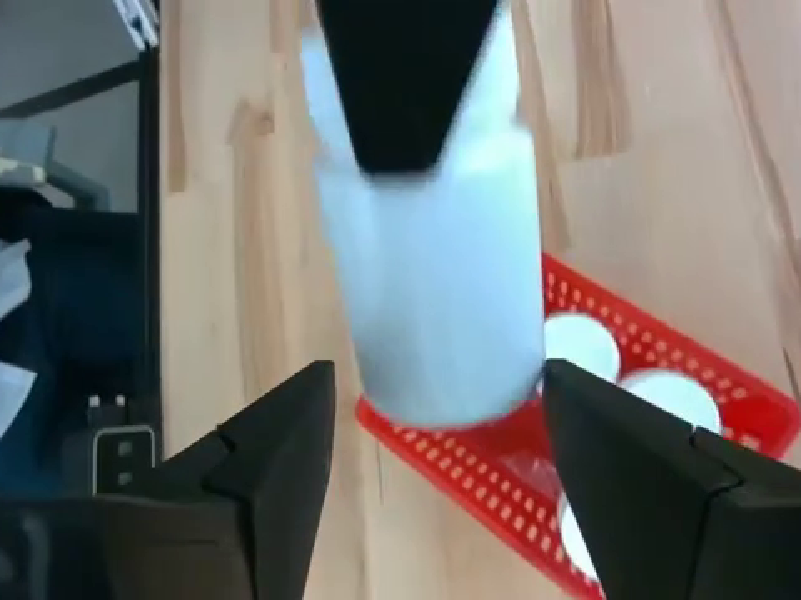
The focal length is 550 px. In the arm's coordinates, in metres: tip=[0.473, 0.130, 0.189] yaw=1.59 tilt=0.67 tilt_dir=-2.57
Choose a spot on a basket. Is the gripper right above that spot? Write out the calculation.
Basket: pixel (478, 460)
Where the gripper would land: (451, 389)
Gap right in the image ≈ -0.034 m, after correcting for the viewing angle (in raw pixels, the point is right of the landing spot)
Gap up in the image ≈ -0.027 m
Image right, in the arm's axes = (cos(yaw), sin(yaw)) = (cos(1.59), sin(1.59)) = (-0.019, 1.000)
Image up, in the arm's axes = (-sin(yaw), cos(yaw)) = (-1.000, -0.019)
Move = gap right * image right + gap up * image up = -0.034 * (-0.019, 1.000) + (-0.027) * (-1.000, -0.019) = (0.028, -0.033) m
New position = tip + move = (0.473, 0.130) + (0.028, -0.033) = (0.501, 0.097) m
Distance to move = sqrt(0.028^2 + (-0.033)^2) = 0.043 m
Lined up (within 0.02 m)? 0.043 >= 0.02, so no
